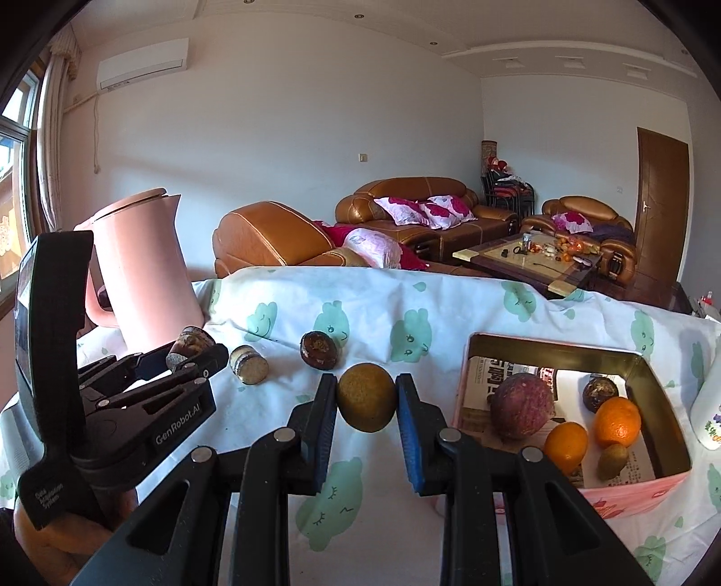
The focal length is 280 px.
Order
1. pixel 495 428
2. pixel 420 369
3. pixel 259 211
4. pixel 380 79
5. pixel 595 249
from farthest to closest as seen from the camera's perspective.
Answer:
1. pixel 380 79
2. pixel 595 249
3. pixel 259 211
4. pixel 420 369
5. pixel 495 428

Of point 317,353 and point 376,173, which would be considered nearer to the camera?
point 317,353

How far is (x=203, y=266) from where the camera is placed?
200.1 centimetres

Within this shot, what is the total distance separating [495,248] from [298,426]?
74.32 inches

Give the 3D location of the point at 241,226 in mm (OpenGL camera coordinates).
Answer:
(-604, 414, -1233)

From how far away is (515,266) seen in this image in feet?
4.562

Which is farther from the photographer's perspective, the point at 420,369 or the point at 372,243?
the point at 372,243

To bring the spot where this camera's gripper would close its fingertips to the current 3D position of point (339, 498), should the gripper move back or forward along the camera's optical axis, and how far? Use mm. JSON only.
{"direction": "forward", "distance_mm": 19}

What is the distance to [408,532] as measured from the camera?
0.124m

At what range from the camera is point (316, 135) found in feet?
7.114

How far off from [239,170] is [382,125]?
64.43 inches

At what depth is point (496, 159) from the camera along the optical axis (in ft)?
11.177

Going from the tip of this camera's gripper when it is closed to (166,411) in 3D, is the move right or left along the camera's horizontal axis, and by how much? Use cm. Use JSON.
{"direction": "left", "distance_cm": 8.3}

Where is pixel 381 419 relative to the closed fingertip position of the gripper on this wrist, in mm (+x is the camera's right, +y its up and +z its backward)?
(6, -8, 22)

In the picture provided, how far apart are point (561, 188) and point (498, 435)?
435.8 cm

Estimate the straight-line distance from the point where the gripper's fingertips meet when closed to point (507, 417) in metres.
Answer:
0.111

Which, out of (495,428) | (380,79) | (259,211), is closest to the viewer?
(495,428)

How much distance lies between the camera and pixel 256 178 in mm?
2010

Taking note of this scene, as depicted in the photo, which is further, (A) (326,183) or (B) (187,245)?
(A) (326,183)

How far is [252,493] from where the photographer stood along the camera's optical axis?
0.051 meters

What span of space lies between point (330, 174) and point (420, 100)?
1689mm

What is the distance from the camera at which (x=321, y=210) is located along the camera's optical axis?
2.511 m

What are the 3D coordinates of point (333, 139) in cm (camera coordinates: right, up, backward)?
(-28.9, 165.1, -228.8)

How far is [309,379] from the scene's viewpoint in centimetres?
26.0

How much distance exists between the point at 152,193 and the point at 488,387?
0.439 m

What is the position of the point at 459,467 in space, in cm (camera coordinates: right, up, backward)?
(2.5, -4.0, -6.0)
